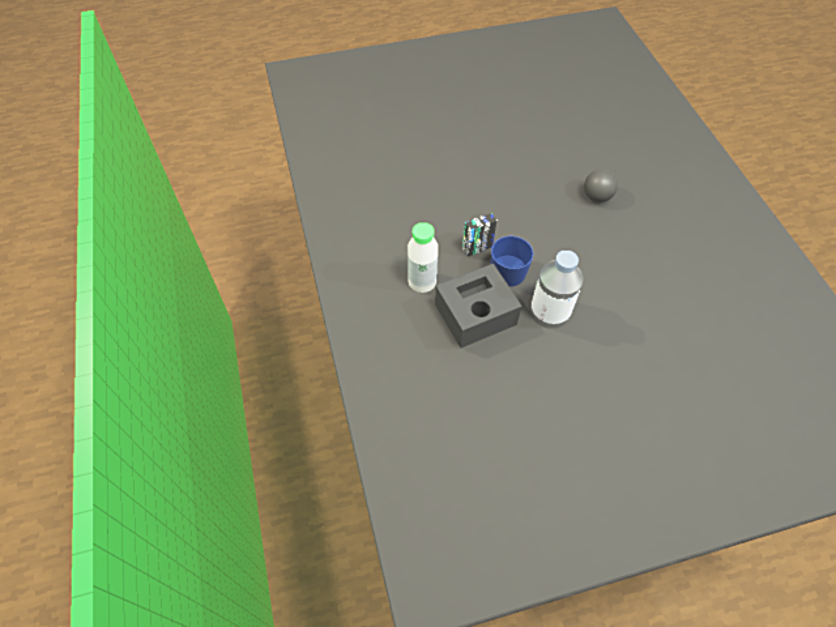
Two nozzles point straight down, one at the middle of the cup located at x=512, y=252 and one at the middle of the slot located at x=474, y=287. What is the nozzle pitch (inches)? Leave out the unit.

3.6

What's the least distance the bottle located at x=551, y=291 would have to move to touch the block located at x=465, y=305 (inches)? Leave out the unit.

1.1

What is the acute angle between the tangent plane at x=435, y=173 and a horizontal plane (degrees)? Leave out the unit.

0

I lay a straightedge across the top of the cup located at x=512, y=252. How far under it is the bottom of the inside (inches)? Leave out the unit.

1.8

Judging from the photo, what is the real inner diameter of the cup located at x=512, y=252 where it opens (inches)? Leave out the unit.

2.5

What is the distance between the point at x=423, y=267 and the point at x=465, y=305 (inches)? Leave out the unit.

3.4

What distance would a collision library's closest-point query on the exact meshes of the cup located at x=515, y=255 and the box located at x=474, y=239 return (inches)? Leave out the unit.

0.9

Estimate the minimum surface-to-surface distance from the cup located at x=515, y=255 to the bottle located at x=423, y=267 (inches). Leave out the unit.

3.4

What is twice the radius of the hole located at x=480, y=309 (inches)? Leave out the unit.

1.1

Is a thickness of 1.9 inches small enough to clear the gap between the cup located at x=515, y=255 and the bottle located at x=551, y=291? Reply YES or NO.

NO

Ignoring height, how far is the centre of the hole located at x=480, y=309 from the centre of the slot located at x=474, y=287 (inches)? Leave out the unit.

1.6

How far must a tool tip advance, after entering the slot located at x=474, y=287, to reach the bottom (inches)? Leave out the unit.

0.8

